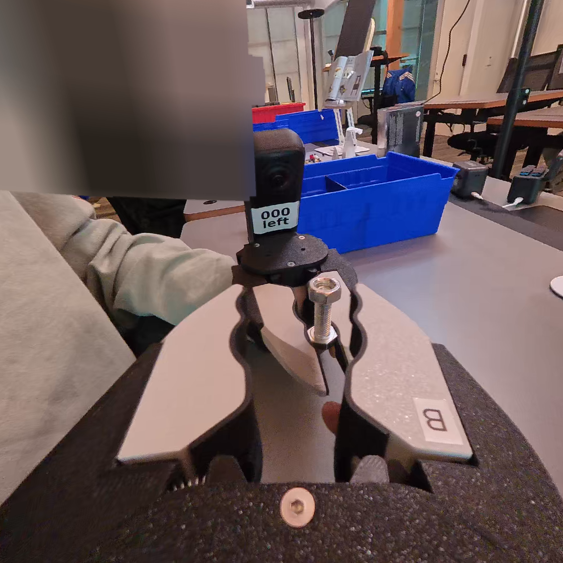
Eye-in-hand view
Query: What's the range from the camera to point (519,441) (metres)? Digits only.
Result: 0.058
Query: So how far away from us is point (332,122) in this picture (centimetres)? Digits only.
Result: 151.9
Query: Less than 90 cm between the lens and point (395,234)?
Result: Yes
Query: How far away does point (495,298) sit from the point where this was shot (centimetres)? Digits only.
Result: 32.3
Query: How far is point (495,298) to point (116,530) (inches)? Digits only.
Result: 15.5
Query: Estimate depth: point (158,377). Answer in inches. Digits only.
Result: 3.1
